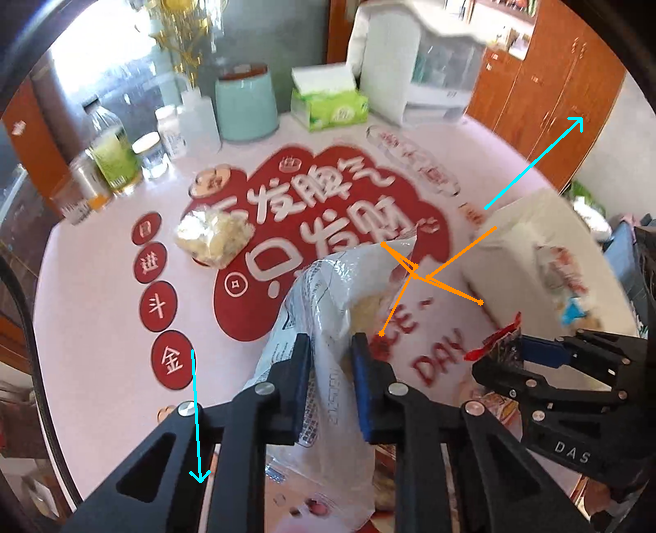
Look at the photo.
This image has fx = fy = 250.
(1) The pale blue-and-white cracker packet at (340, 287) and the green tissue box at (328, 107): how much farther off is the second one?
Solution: 24.7 centimeters
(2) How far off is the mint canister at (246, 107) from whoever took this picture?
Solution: 33.0 centimeters
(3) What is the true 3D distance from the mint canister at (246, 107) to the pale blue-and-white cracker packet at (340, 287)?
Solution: 37.4 centimeters
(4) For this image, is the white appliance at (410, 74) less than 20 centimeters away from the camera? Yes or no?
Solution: no
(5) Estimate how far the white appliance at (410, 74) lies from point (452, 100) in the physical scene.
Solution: 14.2 centimeters
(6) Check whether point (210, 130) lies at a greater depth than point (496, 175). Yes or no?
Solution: no
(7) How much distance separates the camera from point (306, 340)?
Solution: 11.2 centimeters
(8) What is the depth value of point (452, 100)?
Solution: 39.2 centimeters
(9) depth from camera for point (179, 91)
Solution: 31.0 centimeters
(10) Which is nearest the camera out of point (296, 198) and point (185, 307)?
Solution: point (185, 307)
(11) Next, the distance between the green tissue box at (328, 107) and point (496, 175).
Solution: 36.3 centimeters
